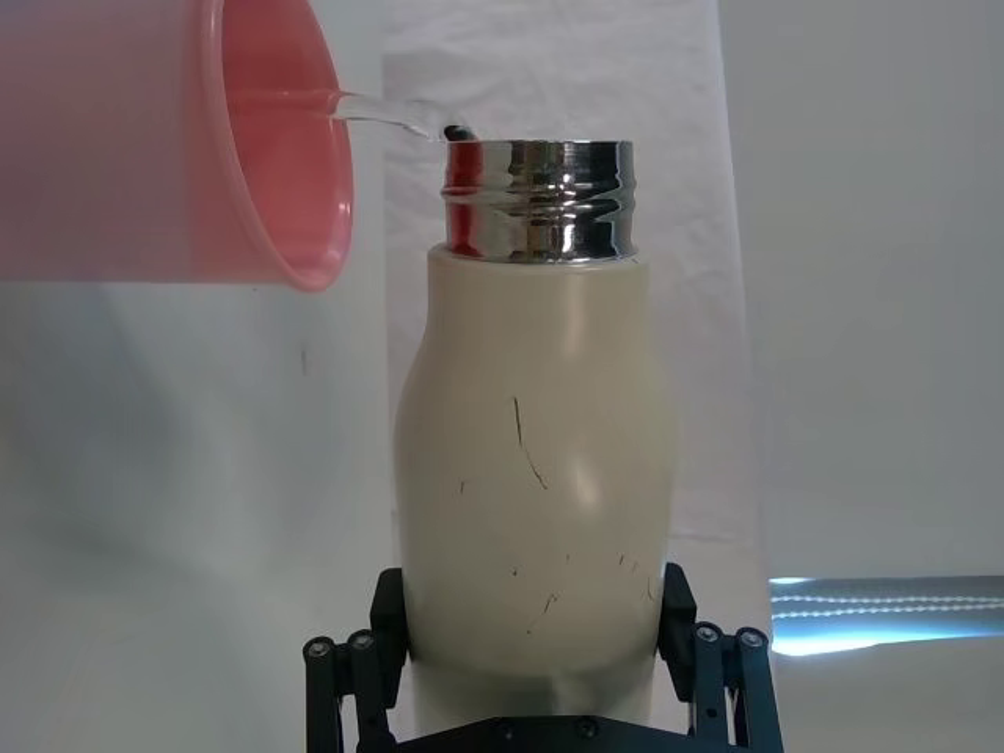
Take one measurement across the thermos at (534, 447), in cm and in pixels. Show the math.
Real span ~ 11.7 cm
Edge pixels: (518, 676), (557, 141)
Span in the image = sqrt((557 - 518)**2 + (676 - 141)**2) = 536 px
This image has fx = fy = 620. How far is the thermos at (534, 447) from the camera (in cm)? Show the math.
Distance = focal length * real span / span in the image = 620 * 11.7 / 536 = 13.5 cm
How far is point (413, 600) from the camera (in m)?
0.150
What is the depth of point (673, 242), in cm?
55.2
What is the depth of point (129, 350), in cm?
19.6
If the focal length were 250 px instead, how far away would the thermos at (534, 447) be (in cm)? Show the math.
Distance = focal length * real span / span in the image = 250 * 11.7 / 536 = 5.5 cm
